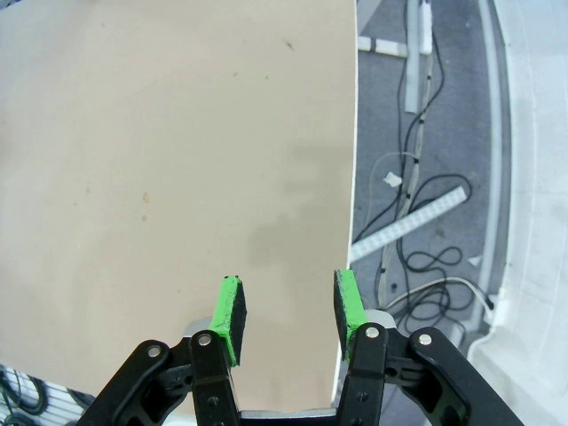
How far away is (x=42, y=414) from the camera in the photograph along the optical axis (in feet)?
1.274

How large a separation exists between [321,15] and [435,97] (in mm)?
1127

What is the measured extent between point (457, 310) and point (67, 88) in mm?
1598

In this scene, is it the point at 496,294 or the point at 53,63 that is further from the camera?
the point at 496,294

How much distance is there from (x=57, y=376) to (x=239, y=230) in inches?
14.51

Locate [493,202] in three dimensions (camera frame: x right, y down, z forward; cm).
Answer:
(95.4, -7.6, 125.7)

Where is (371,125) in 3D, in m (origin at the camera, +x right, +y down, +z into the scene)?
(0.349, -0.377, 1.224)

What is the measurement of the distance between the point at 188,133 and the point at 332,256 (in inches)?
7.89

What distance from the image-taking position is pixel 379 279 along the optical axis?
1295mm

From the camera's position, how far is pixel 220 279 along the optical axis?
0.339 metres

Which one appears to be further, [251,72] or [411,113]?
[411,113]

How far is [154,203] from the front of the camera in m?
0.327

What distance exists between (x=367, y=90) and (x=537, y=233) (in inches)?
36.36

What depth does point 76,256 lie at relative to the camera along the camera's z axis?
0.332 meters

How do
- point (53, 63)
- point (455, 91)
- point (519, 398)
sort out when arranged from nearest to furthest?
point (53, 63)
point (519, 398)
point (455, 91)

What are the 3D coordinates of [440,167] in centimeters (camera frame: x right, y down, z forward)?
(66.3, -22.2, 124.6)

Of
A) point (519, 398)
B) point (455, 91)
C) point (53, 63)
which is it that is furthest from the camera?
point (455, 91)

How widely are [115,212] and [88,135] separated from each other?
9.8cm

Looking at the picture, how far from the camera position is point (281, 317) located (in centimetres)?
34.6

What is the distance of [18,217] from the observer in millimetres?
323

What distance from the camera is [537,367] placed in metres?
0.891

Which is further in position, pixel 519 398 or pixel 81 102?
pixel 519 398

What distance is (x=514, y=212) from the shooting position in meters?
1.176
